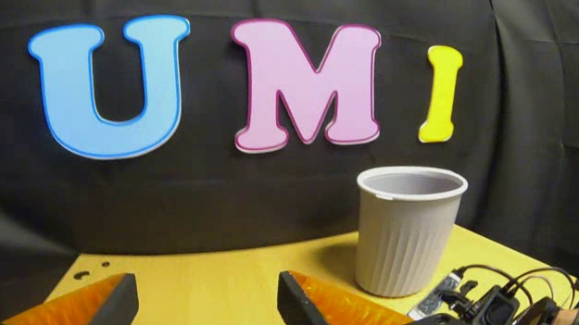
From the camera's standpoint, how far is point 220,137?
0.61 m

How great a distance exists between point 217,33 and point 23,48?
1.418 feet

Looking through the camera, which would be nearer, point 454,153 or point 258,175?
point 258,175

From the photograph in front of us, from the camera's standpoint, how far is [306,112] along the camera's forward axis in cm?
65.4

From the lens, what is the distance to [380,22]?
26.04 inches

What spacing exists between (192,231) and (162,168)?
18.8 centimetres

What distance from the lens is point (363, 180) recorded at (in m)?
0.63

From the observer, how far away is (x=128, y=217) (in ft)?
1.92

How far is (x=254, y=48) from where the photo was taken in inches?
22.75

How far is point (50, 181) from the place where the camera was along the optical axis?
48.9cm

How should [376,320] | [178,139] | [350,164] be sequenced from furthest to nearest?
[350,164] → [178,139] → [376,320]

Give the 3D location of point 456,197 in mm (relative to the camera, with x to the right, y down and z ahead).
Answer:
(327, 79, 504)

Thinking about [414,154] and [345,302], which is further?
[414,154]

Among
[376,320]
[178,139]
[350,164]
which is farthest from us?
[350,164]

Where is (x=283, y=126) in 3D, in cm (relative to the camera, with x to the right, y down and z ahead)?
(-1.3, -9.0, 64.9)

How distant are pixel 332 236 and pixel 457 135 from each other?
1.764 feet

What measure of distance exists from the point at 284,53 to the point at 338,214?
1.538 ft

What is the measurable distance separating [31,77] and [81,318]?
0.62 meters

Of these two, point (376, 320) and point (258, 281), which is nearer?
point (376, 320)

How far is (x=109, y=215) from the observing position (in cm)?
56.9

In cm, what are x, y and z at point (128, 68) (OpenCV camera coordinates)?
(-31.0, -21.4, 49.3)

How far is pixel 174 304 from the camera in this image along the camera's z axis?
0.50 m

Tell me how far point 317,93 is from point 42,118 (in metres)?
0.61
